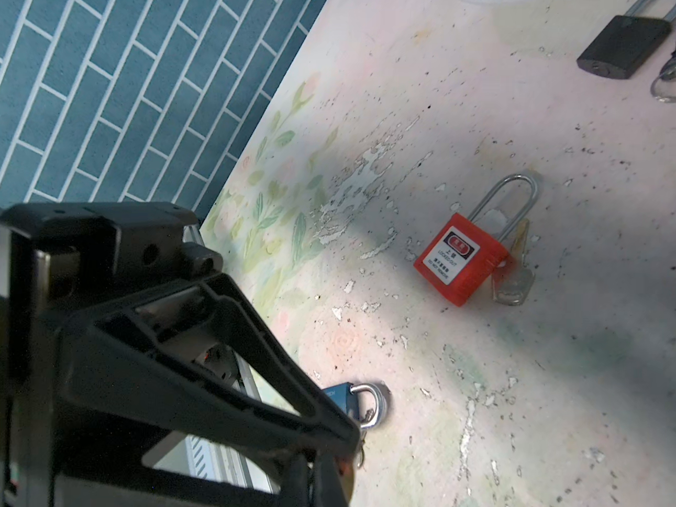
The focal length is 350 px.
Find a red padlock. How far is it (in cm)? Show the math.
Location: (464, 254)
Edge pixels: (434, 285), (533, 178)
Size in pixels = √((533 − 434)² + (285 − 178)²) = 146 px
Actual size ≈ 9.1 cm
Distance = focal length × actual size ÷ size in pixels = 350 × 9.1 ÷ 146 = 21.8 cm
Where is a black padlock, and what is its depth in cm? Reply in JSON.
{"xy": [631, 36], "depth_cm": 20.4}
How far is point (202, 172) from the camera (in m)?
0.689
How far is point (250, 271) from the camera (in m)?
0.469
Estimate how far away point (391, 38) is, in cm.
40.1
